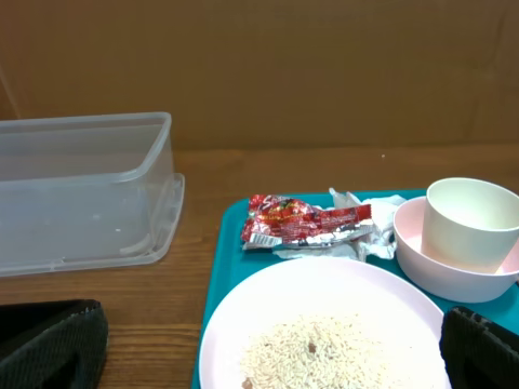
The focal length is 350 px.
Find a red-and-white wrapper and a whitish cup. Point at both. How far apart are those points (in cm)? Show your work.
Red-and-white wrapper: pixel (288, 225), depth ≈ 36.0 cm
Whitish cup: pixel (477, 216), depth ≈ 30.8 cm
Gap across the image ≈ 16.6 cm
Depth gap = 36.0 - 30.8 = 5.2 cm
Straight-line distance = sqrt(gap across the image^2 + depth gap^2) = sqrt(16.6^2 + 5.2^2) = 17.4 cm
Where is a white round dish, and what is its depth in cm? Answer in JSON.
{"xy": [307, 285], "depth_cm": 30.2}
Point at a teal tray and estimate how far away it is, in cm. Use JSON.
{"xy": [510, 309], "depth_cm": 29.6}
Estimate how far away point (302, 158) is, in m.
0.572
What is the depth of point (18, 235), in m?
0.335
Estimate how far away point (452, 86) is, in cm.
56.0
